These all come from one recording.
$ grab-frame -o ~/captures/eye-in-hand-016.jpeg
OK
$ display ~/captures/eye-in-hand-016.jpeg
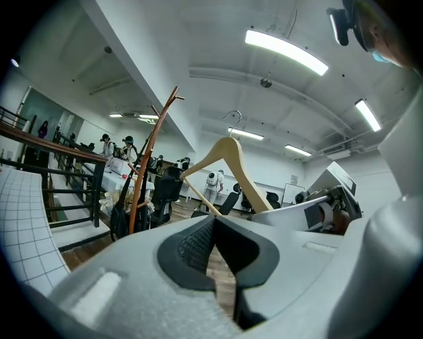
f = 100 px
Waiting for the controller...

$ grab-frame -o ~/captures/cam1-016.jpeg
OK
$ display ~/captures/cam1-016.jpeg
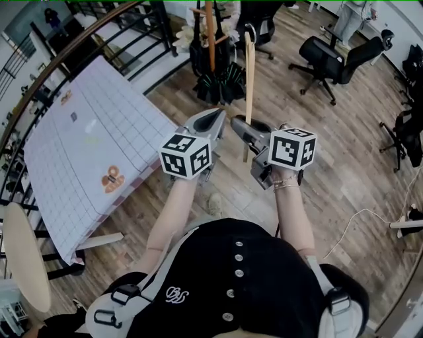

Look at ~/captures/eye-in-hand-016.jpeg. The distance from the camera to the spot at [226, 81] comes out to 1.85 m.
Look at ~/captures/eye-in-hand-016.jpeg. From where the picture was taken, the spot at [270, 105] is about 2.24 m away.
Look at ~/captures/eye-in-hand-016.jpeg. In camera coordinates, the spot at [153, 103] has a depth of 1.47 m.
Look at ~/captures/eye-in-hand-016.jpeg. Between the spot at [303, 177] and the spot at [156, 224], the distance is 5.91 m.
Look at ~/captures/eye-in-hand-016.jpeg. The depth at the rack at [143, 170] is 0.53 m.
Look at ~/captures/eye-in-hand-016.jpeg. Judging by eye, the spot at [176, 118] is 2.10 m from the camera.
